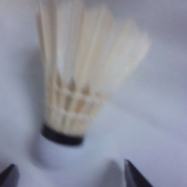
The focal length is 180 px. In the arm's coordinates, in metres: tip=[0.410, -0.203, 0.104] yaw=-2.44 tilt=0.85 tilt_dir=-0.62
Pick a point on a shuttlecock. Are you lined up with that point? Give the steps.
Shuttlecock: at (76, 87)
Where the gripper would land if lowered straight down: (83, 164)
Gap right in the image: about 0.007 m (measured in the arm's xy plane; from this camera angle, the point appears left of the landing spot)
Gap up in the image: about 0.038 m
Image right, in the arm's axes = (cos(yaw), sin(yaw)) = (cos(-2.44), sin(-2.44)) = (-0.764, -0.645)
Image up, in the arm's axes = (-sin(yaw), cos(yaw)) = (0.645, -0.764)
Move = gap right * image right + gap up * image up = 0.007 * (-0.764, -0.645) + 0.038 * (0.645, -0.764) = (0.019, -0.034) m
New position = tip + move = (0.410, -0.203) + (0.019, -0.034) = (0.429, -0.237) m
Length of the move = sqrt(0.019^2 + (-0.034)^2) = 0.039 m
Lined up (within 0.02 m)? 0.039 >= 0.02, so no
